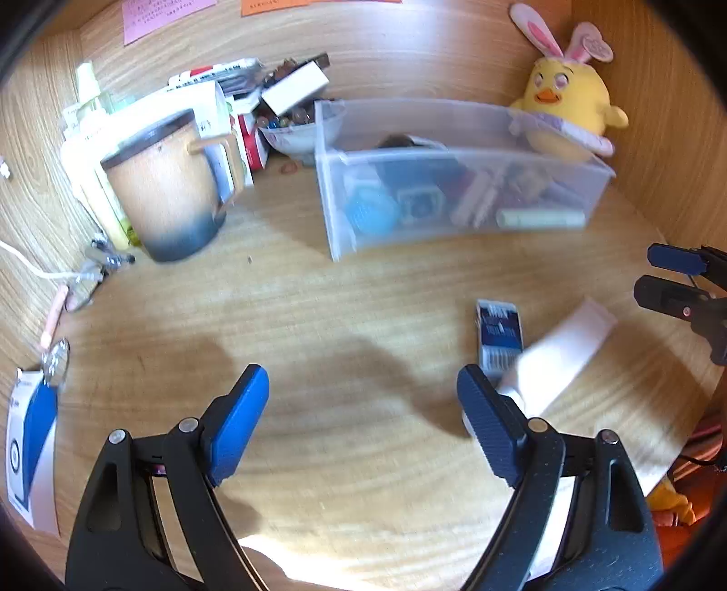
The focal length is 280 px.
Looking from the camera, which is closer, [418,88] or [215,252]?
[215,252]

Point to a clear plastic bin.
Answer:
(455, 200)

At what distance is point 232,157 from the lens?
167 millimetres

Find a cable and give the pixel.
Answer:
(87, 276)

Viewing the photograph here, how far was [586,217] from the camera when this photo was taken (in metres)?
0.20

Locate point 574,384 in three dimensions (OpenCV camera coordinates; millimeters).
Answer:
(125, 54, 124)

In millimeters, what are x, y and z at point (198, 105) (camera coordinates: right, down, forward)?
(-144, -164, 170)

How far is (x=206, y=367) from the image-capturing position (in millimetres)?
145

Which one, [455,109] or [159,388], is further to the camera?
[455,109]

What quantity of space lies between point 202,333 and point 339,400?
0.333 ft

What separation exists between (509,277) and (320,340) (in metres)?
0.14

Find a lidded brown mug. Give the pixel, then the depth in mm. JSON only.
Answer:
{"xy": [168, 196], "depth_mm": 160}

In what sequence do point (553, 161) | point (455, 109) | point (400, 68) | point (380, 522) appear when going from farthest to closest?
point (400, 68) → point (455, 109) → point (553, 161) → point (380, 522)

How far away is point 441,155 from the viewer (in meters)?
0.14

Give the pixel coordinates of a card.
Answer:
(27, 450)

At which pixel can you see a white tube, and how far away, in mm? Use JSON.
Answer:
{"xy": [564, 350], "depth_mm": 126}

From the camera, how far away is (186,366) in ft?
0.48

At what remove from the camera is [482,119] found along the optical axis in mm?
260

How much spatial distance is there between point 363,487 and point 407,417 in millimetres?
41

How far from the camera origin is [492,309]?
0.15 m

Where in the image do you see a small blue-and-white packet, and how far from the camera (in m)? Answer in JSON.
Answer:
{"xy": [498, 332], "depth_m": 0.144}

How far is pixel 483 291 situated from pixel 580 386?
90 mm

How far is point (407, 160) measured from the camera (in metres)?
0.14
